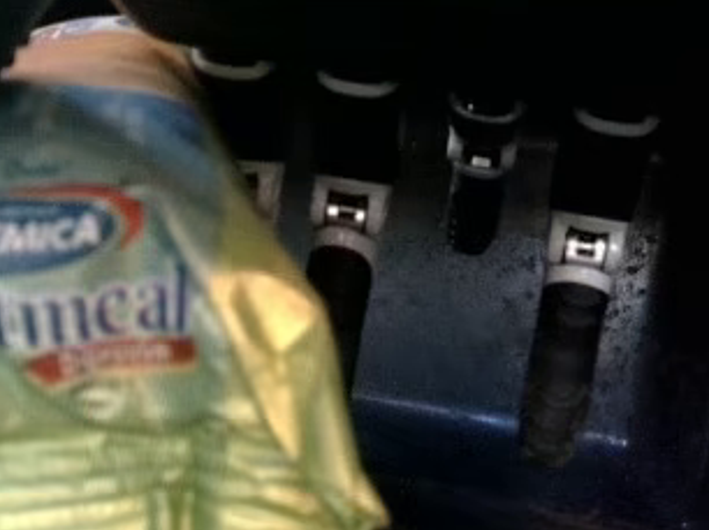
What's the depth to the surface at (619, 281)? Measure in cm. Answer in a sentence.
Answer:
The scene depth at the surface at (619, 281) is 34 cm.
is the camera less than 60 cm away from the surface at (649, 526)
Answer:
Yes
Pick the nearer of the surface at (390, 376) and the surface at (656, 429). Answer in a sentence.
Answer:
When the surface at (390, 376) and the surface at (656, 429) are compared by distance to the camera, the closer is the surface at (656, 429).
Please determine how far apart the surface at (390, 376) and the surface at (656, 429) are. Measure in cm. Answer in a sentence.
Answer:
The 3D distance between the surface at (390, 376) and the surface at (656, 429) comes to 11 cm.
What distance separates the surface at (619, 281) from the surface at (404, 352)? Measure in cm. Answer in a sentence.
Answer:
The real-world distance between the surface at (619, 281) and the surface at (404, 352) is approximately 10 cm.
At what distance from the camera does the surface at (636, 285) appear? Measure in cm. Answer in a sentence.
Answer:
Along the camera's viewing axis, the surface at (636, 285) is 34 cm out.
